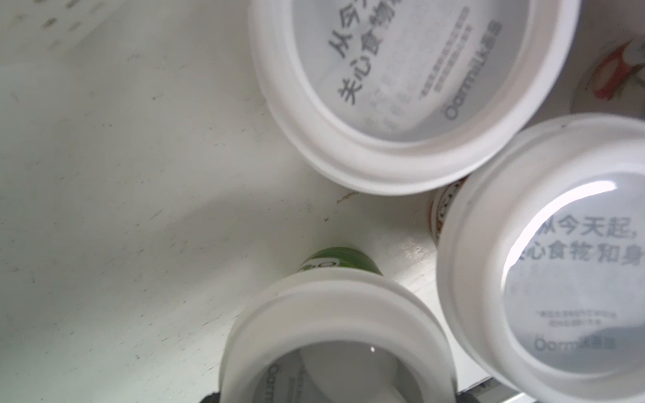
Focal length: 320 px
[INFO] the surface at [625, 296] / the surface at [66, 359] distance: 242 millimetres
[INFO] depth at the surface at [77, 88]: 150 millimetres
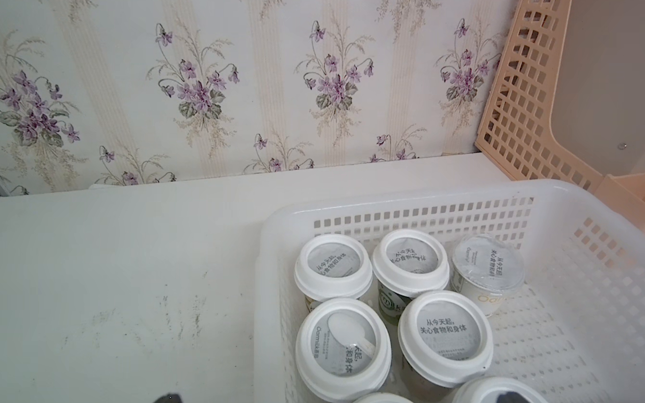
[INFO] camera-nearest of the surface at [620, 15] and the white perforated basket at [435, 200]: The white perforated basket at [435, 200]
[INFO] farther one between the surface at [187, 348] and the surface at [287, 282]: The surface at [187, 348]
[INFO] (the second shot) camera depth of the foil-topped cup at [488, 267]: 308 millimetres
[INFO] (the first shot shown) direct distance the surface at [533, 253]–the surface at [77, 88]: 185 millimetres
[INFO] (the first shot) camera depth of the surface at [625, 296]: 80 millimetres
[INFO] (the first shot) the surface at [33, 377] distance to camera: 177 millimetres
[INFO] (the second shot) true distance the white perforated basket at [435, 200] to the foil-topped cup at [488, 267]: 82 millimetres
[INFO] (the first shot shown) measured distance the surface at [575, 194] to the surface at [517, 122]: 22 millimetres
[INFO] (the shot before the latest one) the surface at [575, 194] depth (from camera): 71 millimetres
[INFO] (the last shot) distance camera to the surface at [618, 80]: 401 millimetres
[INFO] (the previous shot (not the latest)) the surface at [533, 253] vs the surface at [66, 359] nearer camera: The surface at [533, 253]
